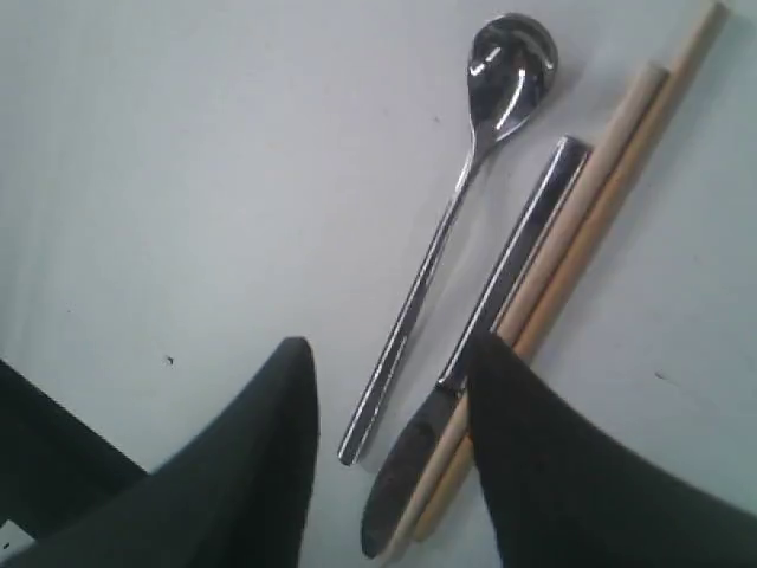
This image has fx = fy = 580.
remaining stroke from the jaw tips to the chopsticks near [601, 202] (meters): 0.11
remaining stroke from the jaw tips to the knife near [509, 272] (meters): 0.11
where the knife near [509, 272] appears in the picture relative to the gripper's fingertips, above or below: above
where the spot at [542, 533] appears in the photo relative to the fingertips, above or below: below
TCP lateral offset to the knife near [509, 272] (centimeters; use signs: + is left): -5
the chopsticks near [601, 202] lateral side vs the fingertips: right
